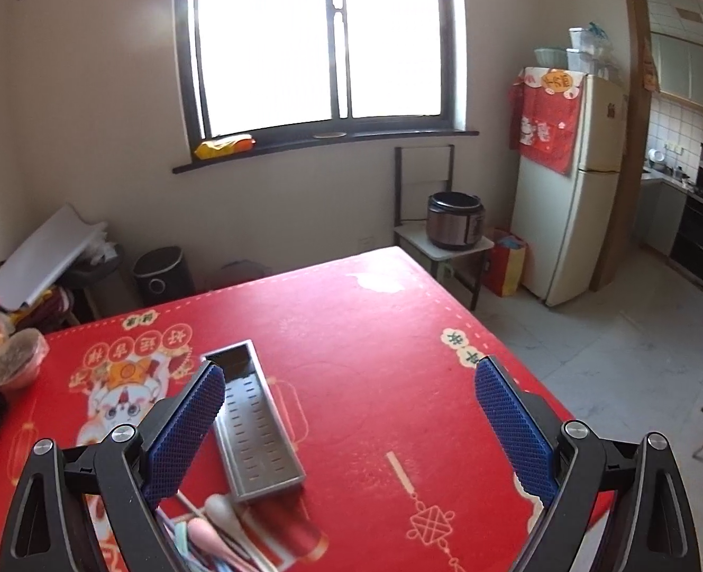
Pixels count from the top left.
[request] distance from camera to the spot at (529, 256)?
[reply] Approx. 180 centimetres.
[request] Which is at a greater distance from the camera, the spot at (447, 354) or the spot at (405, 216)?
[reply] The spot at (405, 216).
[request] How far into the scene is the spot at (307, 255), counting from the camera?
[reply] Approx. 163 centimetres.
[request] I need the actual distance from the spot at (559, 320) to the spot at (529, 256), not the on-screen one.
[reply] Approx. 43 centimetres.
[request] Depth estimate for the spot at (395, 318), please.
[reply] Approx. 66 centimetres.
